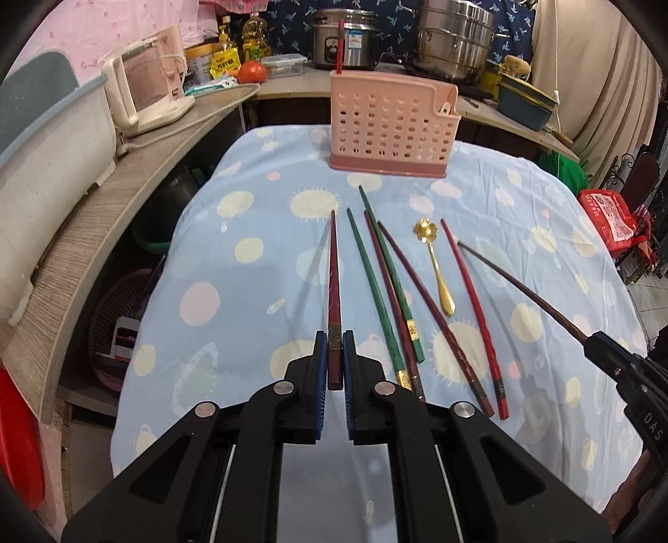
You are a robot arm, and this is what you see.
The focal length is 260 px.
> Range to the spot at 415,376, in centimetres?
About 19.1 cm.
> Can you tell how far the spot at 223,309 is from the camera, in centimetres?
Close to 22.8 cm.
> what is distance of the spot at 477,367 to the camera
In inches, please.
Roughly 7.7 in from the viewpoint.
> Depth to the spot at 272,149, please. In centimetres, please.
Approximately 38.1 cm.
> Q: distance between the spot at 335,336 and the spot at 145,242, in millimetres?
Somewhere around 598 mm.
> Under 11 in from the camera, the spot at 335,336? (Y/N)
Y
